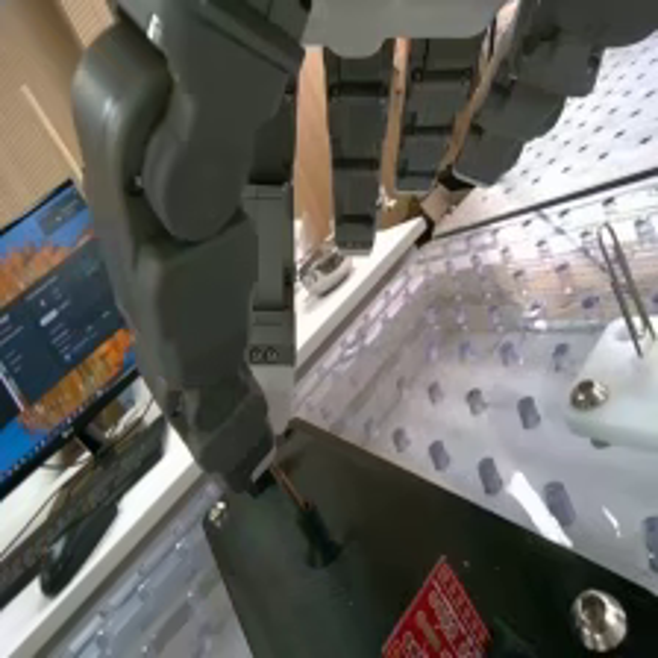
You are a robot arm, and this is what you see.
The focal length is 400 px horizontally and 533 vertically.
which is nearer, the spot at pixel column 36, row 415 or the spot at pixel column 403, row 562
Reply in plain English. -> The spot at pixel column 403, row 562, it seems.
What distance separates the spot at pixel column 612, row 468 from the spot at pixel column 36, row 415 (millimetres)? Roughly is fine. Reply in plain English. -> Roughly 942 mm in a straight line.
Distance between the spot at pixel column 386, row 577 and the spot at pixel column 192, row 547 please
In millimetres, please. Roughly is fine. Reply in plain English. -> It comes to 148 mm.
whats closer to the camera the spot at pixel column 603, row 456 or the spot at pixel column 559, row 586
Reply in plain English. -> Should be the spot at pixel column 559, row 586.
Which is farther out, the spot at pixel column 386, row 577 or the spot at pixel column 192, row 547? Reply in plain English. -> That would be the spot at pixel column 192, row 547.
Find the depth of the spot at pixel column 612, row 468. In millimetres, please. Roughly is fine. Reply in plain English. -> Depth: 107 mm.
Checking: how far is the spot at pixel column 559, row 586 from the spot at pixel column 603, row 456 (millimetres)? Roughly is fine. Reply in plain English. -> Just about 39 mm.
